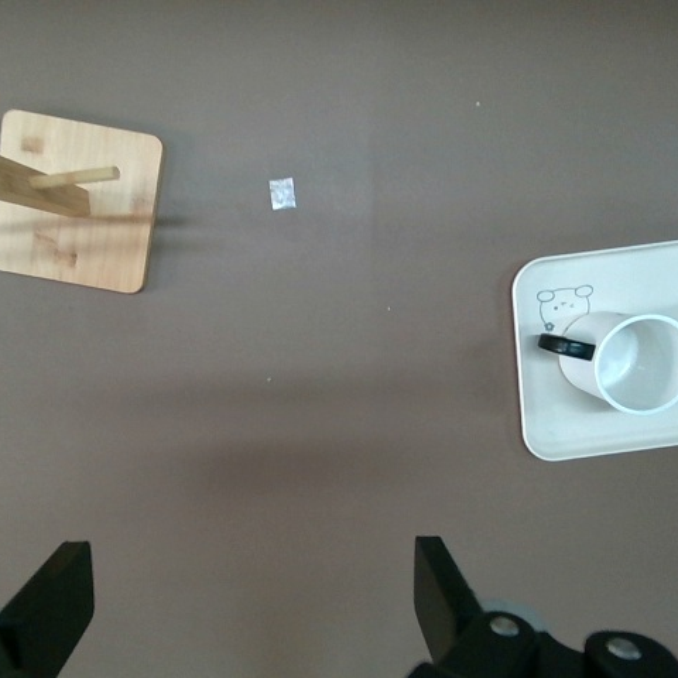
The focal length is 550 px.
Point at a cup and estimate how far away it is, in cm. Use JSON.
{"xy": [633, 360], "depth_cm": 58.4}
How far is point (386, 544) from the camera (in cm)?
60.9
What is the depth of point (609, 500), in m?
0.60
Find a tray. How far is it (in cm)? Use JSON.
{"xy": [677, 278], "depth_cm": 57.2}
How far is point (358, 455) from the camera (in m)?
0.60
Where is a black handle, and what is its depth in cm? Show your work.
Location: (551, 342)
Endpoints: (538, 339), (592, 353)
Apparent span = √((592 - 538)² + (353 - 339)²) = 56 px
Physical span ≈ 5.4 cm
Depth = focal length · physical span / apparent span = 550 · 5.4 / 56 = 53.0 cm
